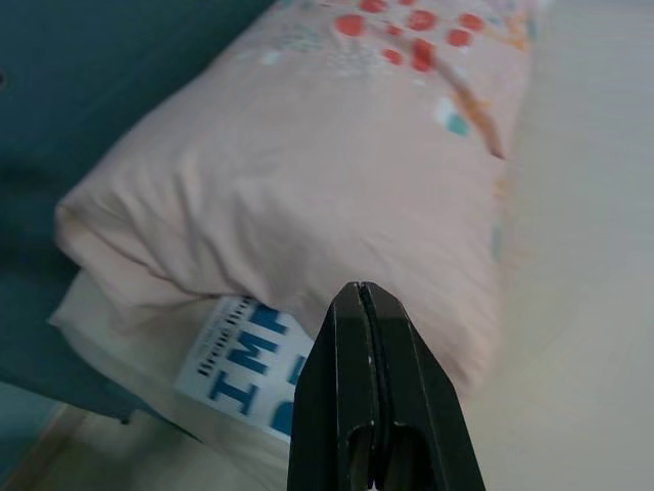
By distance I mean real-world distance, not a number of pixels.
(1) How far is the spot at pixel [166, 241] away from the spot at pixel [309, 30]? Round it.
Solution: Roughly 27 cm in a straight line.
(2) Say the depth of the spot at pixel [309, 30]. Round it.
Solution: The spot at pixel [309, 30] sits about 44 cm away.
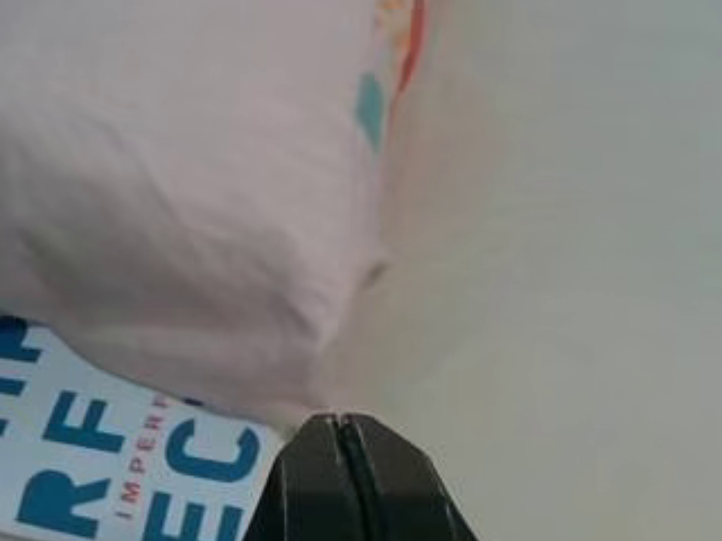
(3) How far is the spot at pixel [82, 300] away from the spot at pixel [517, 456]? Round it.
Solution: Roughly 20 cm in a straight line.
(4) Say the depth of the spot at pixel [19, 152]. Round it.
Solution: The spot at pixel [19, 152] sits about 38 cm away.
